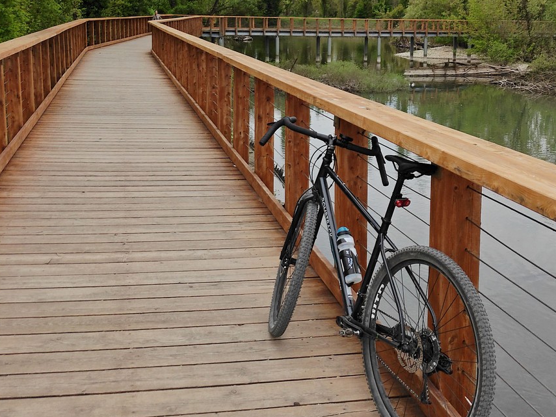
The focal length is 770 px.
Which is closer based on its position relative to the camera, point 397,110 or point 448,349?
point 448,349

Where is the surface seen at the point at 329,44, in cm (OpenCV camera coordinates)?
(315, -1006, 4780)

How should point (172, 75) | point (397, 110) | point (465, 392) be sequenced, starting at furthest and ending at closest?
point (172, 75)
point (397, 110)
point (465, 392)

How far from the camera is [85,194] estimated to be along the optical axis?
5.52 metres

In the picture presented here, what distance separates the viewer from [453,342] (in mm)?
2321

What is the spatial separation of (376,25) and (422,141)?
4731cm

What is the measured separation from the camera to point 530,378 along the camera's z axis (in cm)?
819

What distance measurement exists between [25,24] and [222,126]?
17864mm

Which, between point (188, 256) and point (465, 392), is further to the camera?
point (188, 256)

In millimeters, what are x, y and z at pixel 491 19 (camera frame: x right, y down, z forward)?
(11558, -10254, 42368)

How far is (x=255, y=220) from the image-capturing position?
16.3 feet

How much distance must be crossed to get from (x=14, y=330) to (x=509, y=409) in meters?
5.68

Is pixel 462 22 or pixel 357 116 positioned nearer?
pixel 357 116

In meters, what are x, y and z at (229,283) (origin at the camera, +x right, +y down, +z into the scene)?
(-0.24, 0.37, 3.78)

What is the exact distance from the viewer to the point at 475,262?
92.8 inches

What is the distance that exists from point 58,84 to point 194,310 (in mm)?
8909

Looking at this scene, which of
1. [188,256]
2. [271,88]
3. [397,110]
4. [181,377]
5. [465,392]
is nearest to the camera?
[465,392]

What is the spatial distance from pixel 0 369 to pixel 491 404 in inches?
68.6

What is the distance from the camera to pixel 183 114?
32.0ft

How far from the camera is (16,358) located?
2890 mm

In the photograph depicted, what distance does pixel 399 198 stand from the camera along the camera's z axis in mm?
2393

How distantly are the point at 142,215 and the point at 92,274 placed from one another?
47.3 inches

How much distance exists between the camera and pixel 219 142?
7685 mm
